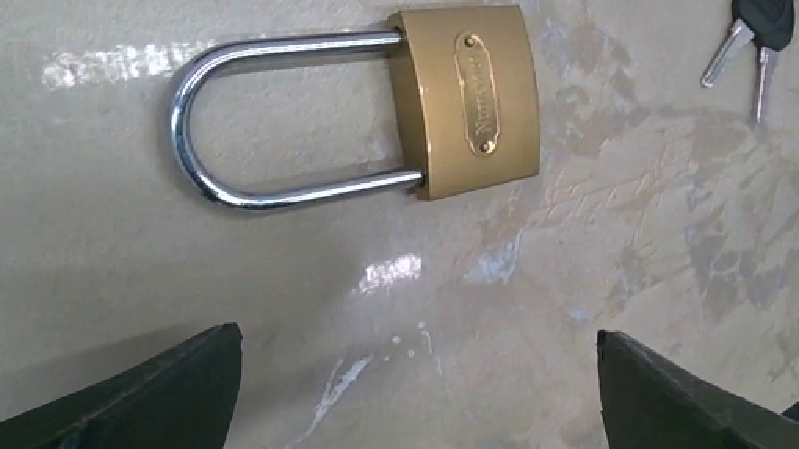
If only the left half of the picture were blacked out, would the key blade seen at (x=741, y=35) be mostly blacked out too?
no
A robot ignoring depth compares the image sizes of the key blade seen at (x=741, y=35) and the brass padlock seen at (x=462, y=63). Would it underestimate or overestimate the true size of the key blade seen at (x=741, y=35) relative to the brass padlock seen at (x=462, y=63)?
underestimate
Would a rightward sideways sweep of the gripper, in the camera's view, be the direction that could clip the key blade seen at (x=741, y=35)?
yes
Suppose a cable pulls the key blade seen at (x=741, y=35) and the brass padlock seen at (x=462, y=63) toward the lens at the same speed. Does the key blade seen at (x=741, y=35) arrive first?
no
